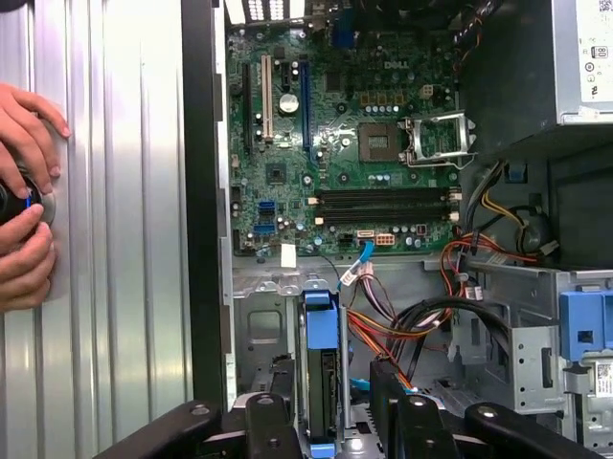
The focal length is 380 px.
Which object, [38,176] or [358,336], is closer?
[358,336]

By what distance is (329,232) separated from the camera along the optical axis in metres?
0.40

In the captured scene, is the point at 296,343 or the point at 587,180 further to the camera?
the point at 587,180

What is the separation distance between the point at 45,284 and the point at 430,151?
43.0cm

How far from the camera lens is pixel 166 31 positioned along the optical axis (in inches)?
16.26

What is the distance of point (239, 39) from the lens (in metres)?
0.40

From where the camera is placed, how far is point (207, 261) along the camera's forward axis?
0.24m

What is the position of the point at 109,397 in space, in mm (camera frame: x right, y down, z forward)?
(-213, 177, 406)

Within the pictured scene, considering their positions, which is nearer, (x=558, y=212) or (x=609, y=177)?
(x=609, y=177)

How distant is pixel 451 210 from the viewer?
387mm

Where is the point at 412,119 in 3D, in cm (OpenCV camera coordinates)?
(11.2, -12.2, 39.9)

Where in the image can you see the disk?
(324, 377)

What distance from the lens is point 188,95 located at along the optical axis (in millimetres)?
242

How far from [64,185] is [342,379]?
0.35 meters

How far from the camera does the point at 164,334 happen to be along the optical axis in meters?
0.41

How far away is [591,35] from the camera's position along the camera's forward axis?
10.59 inches

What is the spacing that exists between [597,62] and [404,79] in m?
0.17

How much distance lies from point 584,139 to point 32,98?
20.57 inches
